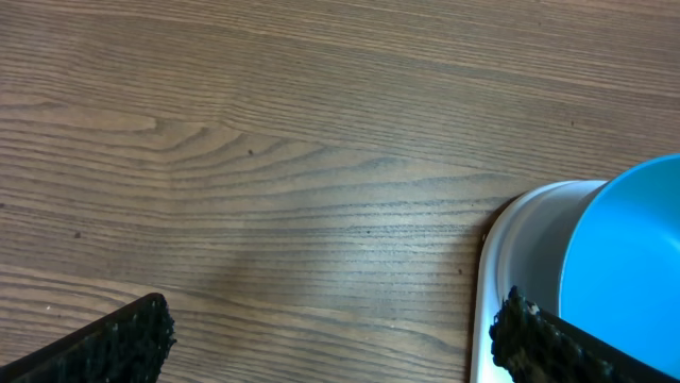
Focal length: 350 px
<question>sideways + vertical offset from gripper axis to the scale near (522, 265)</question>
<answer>10.4 centimetres to the right, 5.1 centimetres down</answer>
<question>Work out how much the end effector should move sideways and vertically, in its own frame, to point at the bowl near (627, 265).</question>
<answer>18.0 centimetres to the right, 6.3 centimetres down</answer>
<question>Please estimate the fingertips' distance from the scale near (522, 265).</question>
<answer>Roughly 14.5 centimetres</answer>
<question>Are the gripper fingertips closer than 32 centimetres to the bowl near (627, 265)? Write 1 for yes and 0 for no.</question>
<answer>1</answer>
